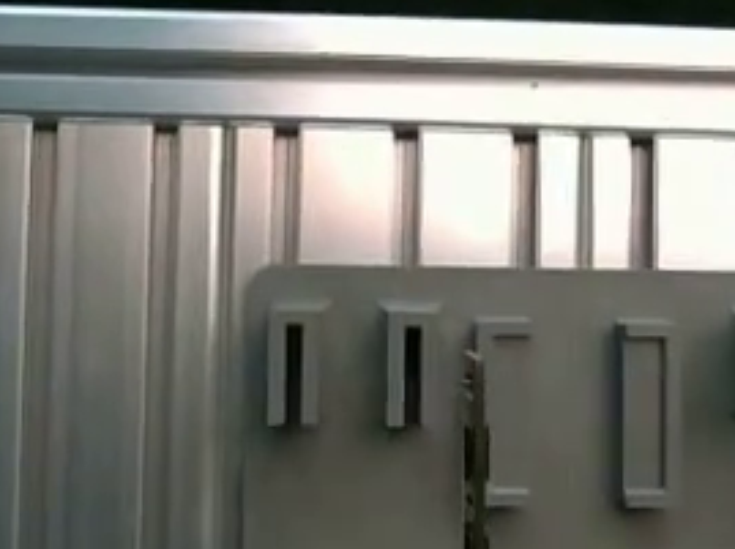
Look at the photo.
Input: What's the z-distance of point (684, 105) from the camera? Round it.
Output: 0.36m
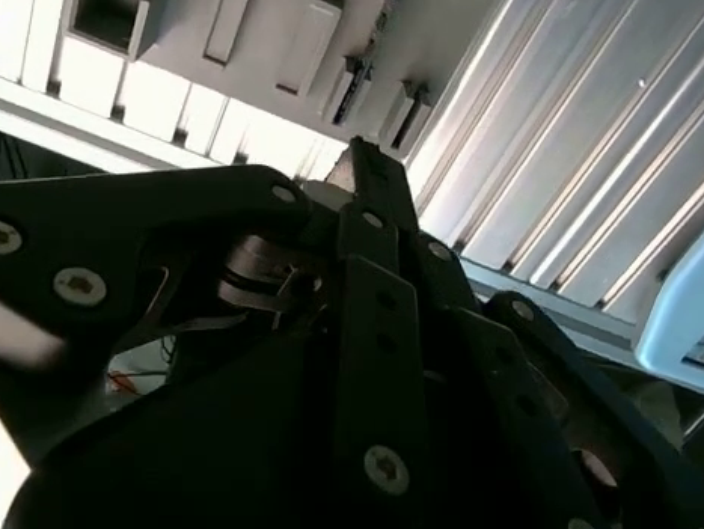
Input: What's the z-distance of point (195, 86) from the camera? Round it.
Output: 0.35m
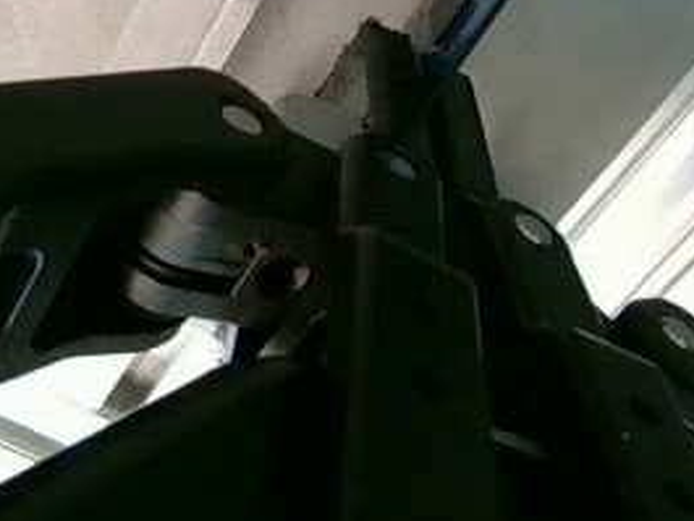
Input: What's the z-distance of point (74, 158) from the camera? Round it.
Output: 0.10m
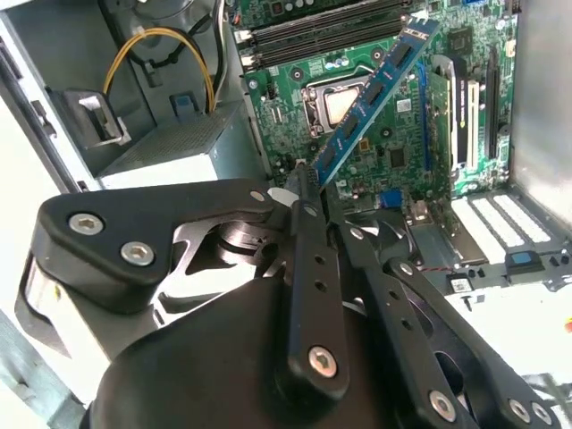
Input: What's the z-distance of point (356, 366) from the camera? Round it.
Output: 0.08m
